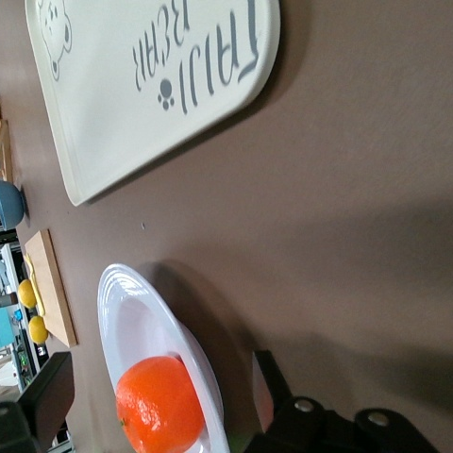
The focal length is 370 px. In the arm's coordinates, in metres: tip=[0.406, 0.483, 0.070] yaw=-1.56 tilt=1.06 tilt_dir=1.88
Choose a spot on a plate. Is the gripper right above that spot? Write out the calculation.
Plate: at (140, 327)
Where the gripper would land: (275, 313)
Offset right in the image ≈ -0.151 m
Offset up in the image ≈ -0.098 m
Image right, in the arm's axes = (cos(yaw), sin(yaw)) = (cos(-1.56), sin(-1.56)) = (0.011, -1.000)
Image up, in the arm's axes = (-sin(yaw), cos(yaw)) = (1.000, 0.011)
Move = offset right × image right + offset up × image up = -0.151 × (0.011, -1.000) + (-0.098) × (1.000, 0.011) = (-0.100, 0.150) m
New position = tip + move = (0.406, 0.483) + (-0.100, 0.150) = (0.306, 0.633) m
Distance to move = √((-0.100)² + 0.150²) = 0.180 m
Lined up (within 0.02 m)? 0.180 ≥ 0.02, so no
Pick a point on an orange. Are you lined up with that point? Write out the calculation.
Orange: at (160, 415)
Where the gripper would land: (275, 313)
Offset right in the image ≈ -0.055 m
Offset up in the image ≈ -0.101 m
Image right, in the arm's axes = (cos(yaw), sin(yaw)) = (cos(-1.56), sin(-1.56)) = (0.011, -1.000)
Image up, in the arm's axes = (-sin(yaw), cos(yaw)) = (1.000, 0.011)
Move = offset right × image right + offset up × image up = -0.055 × (0.011, -1.000) + (-0.101) × (1.000, 0.011) = (-0.102, 0.054) m
New position = tip + move = (0.406, 0.483) + (-0.102, 0.054) = (0.304, 0.537) m
Distance to move = √((-0.102)² + 0.054²) = 0.115 m
Lined up (within 0.02 m)? 0.115 ≥ 0.02, so no
